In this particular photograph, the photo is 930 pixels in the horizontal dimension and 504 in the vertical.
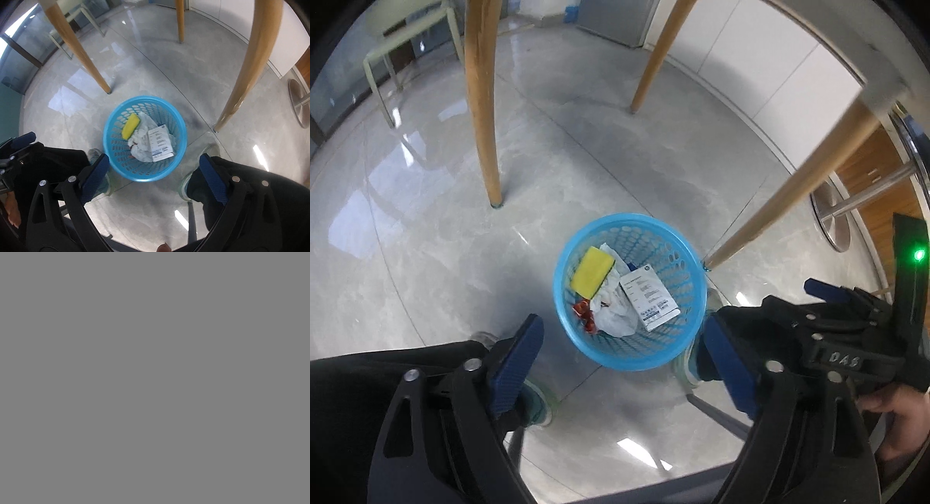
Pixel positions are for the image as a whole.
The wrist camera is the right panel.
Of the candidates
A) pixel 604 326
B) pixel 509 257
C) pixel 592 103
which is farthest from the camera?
pixel 592 103

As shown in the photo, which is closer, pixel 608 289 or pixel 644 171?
pixel 608 289

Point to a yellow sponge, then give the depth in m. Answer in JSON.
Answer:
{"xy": [592, 270], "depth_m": 0.394}

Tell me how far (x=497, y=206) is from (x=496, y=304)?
259 mm

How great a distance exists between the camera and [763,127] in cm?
87.8

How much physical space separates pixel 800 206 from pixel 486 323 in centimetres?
127.7

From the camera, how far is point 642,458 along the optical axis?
46.7cm

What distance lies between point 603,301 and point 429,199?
61.0 cm

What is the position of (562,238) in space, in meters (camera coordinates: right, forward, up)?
(-0.152, 0.589, 0.044)

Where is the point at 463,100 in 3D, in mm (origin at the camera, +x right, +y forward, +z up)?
(-644, 645, 625)

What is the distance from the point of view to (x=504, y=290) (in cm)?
52.1

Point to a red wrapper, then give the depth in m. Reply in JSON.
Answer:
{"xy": [584, 311], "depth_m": 0.425}

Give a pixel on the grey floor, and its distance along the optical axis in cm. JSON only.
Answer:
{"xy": [425, 232], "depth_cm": 50.3}

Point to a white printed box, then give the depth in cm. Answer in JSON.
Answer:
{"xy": [649, 297], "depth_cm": 41.6}

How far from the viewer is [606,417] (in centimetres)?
48.7

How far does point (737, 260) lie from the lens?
691mm

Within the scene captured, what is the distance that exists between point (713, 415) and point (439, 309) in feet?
2.31

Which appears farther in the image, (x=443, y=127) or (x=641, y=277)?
(x=443, y=127)

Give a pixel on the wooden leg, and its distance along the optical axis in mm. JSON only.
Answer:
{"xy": [786, 193], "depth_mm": 305}

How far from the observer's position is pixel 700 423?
524 millimetres

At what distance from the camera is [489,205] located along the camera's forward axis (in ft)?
1.86

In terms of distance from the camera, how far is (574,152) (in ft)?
2.20

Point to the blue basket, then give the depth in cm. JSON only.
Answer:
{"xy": [629, 360], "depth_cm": 32.9}
